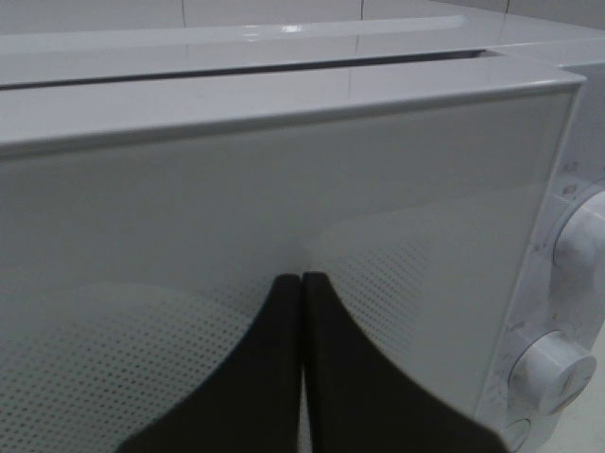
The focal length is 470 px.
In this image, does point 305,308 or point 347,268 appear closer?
point 305,308

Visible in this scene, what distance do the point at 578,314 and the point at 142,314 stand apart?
0.306m

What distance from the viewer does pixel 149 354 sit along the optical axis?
0.390 ft

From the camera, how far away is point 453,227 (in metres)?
0.150

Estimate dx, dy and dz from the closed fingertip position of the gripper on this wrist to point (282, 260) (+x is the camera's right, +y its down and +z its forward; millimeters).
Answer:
(-5, -17, 4)

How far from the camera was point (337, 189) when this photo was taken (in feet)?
0.402

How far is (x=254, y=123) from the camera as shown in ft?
0.346

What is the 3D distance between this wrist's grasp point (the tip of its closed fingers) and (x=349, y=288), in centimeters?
2.5

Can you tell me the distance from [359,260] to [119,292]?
0.216ft

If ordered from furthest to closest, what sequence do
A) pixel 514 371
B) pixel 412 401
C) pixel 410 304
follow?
pixel 514 371 → pixel 410 304 → pixel 412 401

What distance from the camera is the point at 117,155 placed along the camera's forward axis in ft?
0.315

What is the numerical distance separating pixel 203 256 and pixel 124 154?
3.1 cm

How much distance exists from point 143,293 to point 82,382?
27 millimetres

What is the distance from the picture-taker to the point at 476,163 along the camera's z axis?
5.59 inches

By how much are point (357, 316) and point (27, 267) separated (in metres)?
0.093

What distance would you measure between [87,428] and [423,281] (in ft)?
0.349

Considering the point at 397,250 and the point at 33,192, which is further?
the point at 397,250

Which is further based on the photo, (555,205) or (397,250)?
(555,205)

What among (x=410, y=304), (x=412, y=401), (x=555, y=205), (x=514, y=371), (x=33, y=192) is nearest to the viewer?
(x=412, y=401)

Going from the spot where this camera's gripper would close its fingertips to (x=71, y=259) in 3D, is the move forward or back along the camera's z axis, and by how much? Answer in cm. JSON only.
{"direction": "back", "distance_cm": 2.0}

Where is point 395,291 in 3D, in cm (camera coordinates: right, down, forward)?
(3.1, 2.8, 15.1)

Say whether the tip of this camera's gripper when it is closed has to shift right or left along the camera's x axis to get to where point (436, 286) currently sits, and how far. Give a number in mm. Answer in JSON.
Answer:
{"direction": "right", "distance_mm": 46}

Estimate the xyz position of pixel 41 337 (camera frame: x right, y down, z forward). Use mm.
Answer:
(-58, 29, 105)

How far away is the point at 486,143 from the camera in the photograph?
14.0cm

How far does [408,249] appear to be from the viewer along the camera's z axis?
14.5 centimetres

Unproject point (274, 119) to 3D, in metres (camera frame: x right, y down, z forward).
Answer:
(-0.006, -0.020, 0.107)

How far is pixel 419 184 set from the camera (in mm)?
135
